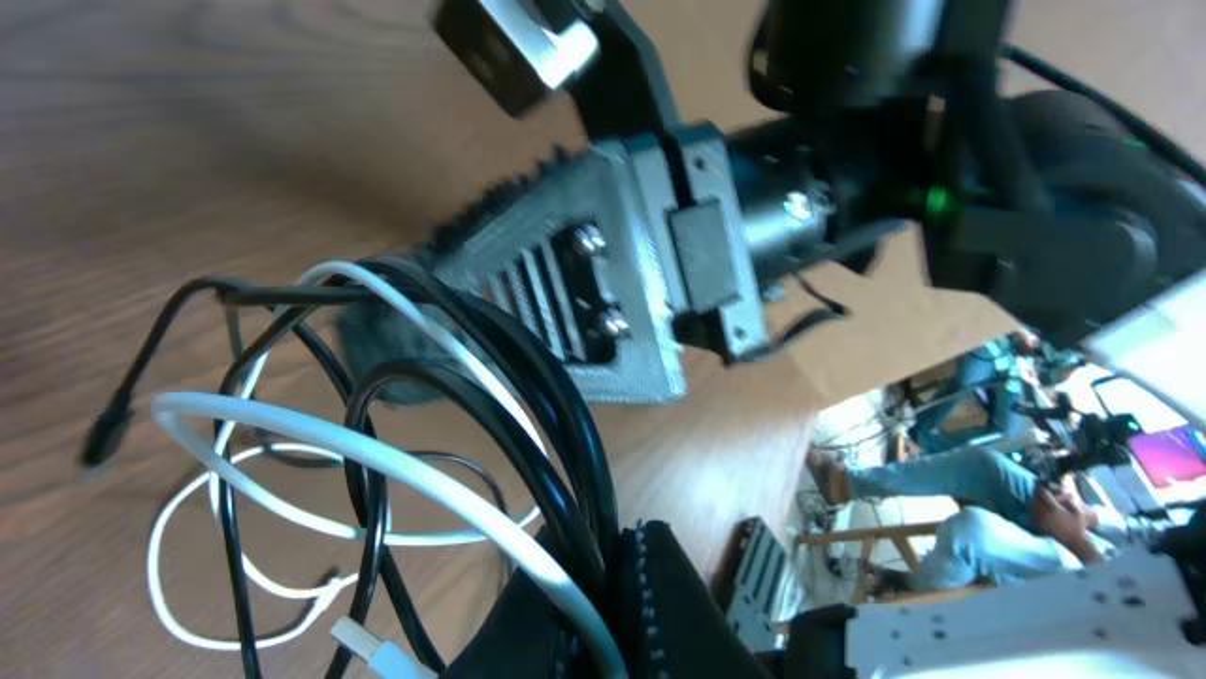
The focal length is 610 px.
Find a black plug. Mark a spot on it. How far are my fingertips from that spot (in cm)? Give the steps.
Where the fingertips would meet: pixel (600, 557), depth ≈ 9.5 cm
Black plug: pixel (110, 425), depth ≈ 32.2 cm
Ahead = object depth - fingertip depth = 32.2 - 9.5 = 22.7 cm
Right of the fingertips ≈ -26.3 cm
Down from the fingertips ≈ 1.1 cm
Straight-line distance = √(ahead² + right² + down²) = √(22.7² + (-26.3)² + 1.1²) = 34.8 cm
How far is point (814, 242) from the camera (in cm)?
20.1
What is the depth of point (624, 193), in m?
0.15
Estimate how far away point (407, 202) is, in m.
0.54
